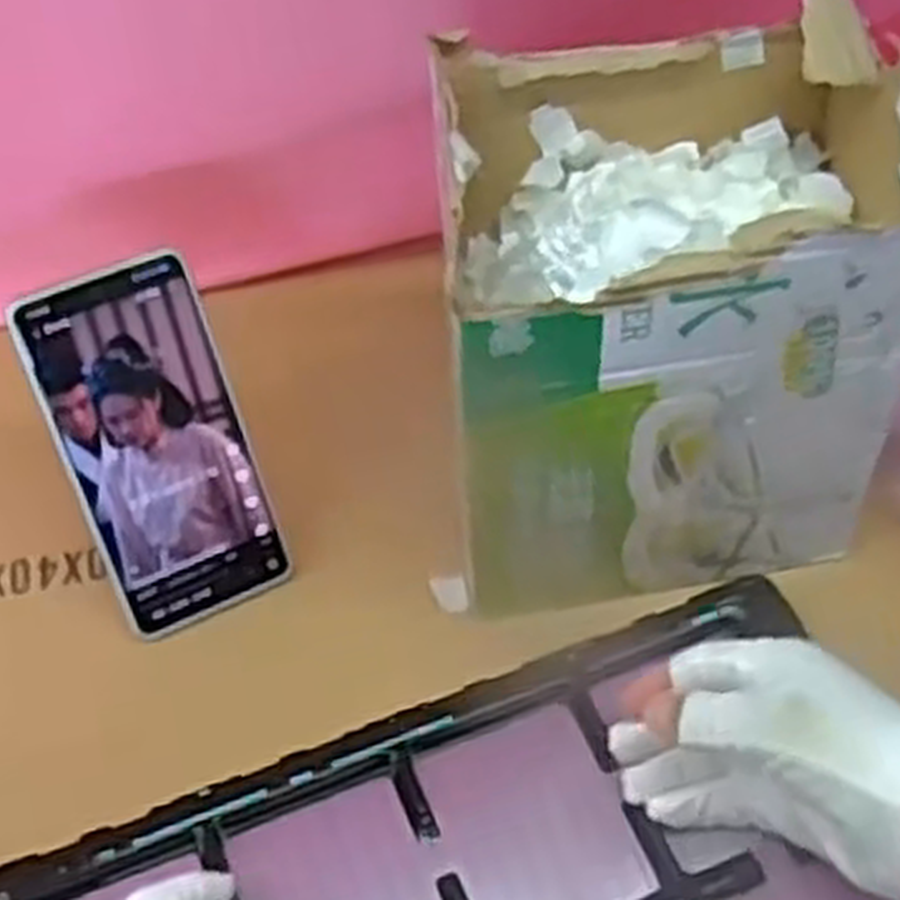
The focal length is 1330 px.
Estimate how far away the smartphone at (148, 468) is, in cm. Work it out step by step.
Edge pixels: (88, 275), (219, 611)
True size across the view ≈ 16.1 cm
Apparent size = √((219 − 88)² + (611 − 275)²) = 361 px
Depth = focal length × true size / apparent size = 1330 × 16.1 / 361 = 59.3 cm
